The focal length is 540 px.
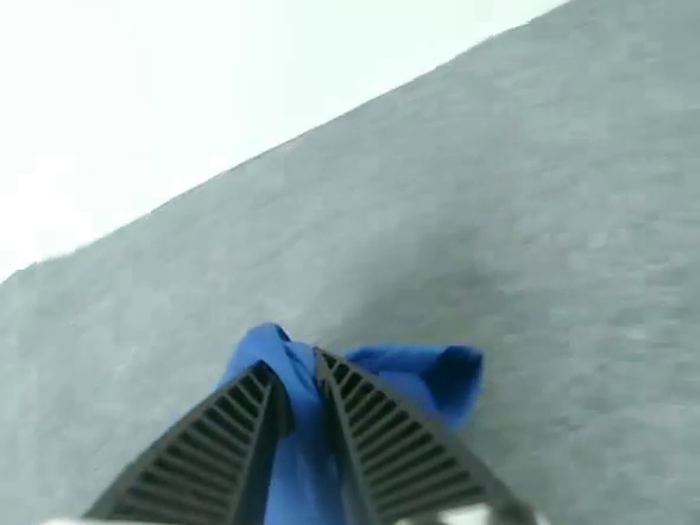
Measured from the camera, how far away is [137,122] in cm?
37.0

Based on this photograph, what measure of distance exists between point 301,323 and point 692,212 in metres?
0.27

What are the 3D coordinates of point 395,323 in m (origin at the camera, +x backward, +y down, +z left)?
(-0.359, 0.041, -0.030)

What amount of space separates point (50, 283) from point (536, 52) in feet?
1.42

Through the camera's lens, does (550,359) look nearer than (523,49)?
Yes

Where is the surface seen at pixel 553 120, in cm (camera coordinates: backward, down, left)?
(-40.8, -10.6, -15.2)

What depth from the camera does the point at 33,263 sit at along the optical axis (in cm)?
43.4

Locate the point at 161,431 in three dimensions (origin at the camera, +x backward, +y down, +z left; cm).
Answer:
(-35.0, 11.1, 12.4)

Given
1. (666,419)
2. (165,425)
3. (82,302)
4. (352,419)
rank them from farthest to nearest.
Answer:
(82,302)
(165,425)
(666,419)
(352,419)

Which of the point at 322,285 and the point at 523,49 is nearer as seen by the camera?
the point at 322,285

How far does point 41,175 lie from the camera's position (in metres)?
0.37

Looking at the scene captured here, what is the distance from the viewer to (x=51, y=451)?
0.36 metres

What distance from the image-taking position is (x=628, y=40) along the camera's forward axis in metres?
0.43

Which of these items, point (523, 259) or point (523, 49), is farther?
point (523, 49)

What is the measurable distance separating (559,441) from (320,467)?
0.23m

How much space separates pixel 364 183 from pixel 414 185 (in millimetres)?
39

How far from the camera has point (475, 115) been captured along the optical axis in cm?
42.4

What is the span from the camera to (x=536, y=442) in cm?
31.0

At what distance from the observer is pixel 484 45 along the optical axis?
1.492 ft

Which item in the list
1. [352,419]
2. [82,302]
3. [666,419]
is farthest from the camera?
[82,302]

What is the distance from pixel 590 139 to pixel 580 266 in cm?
10.3

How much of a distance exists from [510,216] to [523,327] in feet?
0.27

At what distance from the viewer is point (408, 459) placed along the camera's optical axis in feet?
0.30
